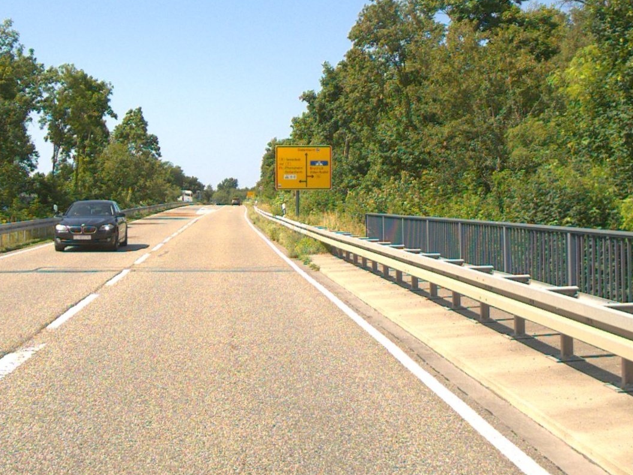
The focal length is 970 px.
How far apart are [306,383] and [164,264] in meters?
14.4

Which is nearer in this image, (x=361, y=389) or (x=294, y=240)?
(x=361, y=389)

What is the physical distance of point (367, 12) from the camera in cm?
4741

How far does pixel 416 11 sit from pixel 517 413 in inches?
1609

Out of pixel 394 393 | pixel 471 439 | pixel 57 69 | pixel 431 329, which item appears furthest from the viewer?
pixel 57 69

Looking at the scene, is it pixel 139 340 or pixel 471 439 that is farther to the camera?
pixel 139 340

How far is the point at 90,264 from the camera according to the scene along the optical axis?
21.7 metres

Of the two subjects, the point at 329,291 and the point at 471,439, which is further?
the point at 329,291

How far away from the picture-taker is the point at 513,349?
9153mm

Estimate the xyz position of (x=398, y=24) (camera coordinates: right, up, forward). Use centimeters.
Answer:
(414, 1026, 4908)

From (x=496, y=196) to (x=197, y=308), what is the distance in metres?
18.7

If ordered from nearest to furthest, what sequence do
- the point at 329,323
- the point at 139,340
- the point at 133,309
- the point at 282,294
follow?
the point at 139,340, the point at 329,323, the point at 133,309, the point at 282,294

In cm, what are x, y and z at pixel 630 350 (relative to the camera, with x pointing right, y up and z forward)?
(207, -71, 663)

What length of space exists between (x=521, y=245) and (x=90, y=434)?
818 centimetres

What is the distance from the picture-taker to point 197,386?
7.69m

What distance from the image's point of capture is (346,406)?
23.2ft

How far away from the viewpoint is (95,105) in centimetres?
7326

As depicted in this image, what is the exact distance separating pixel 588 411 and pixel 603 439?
1.98 ft

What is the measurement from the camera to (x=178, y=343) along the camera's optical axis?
986cm

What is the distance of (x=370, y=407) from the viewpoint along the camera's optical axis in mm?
7135

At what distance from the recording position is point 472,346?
9.44 m

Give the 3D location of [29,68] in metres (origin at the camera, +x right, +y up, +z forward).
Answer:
(-21.32, 11.95, 70.28)

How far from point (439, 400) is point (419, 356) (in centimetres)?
194
